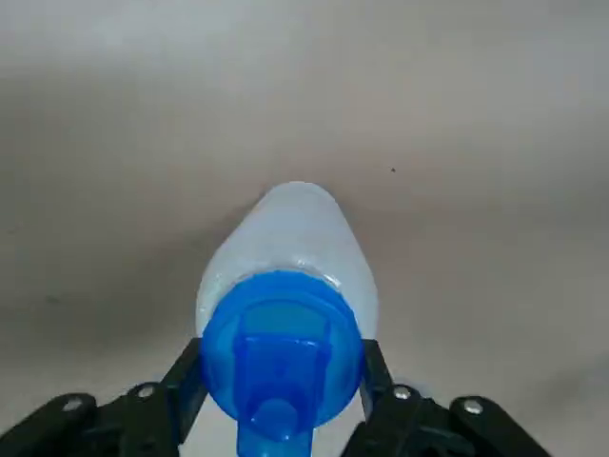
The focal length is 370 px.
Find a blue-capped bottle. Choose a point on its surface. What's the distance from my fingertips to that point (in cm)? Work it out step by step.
Where the fingertips would meet: pixel (286, 353), depth ≈ 15.6 cm
Blue-capped bottle: pixel (288, 302), depth ≈ 13.6 cm
Forward = object depth - fingertip depth = 13.6 - 15.6 = -2.0 cm
Right of the fingertips ≈ 0.2 cm
Down from the fingertips ≈ -2.5 cm
Straight-line distance = √(forward² + right² + down²) = √((-2.0)² + 0.2² + (-2.5)²) = 3.2 cm
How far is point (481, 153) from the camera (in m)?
0.358
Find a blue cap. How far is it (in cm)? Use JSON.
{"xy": [282, 349], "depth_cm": 12.6}
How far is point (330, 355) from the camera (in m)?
0.133
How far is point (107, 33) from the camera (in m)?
0.331
